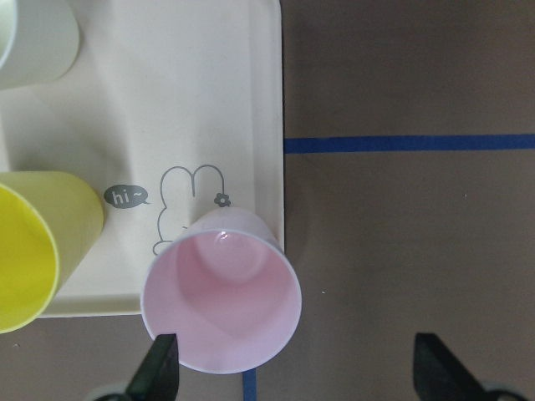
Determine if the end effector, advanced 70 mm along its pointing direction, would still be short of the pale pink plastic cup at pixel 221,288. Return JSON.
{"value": true}
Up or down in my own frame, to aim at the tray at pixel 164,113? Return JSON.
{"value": "up"}
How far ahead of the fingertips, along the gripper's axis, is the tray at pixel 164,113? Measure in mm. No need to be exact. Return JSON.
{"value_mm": 96}
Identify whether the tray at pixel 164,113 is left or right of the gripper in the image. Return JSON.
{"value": "left"}
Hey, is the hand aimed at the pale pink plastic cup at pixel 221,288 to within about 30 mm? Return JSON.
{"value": false}
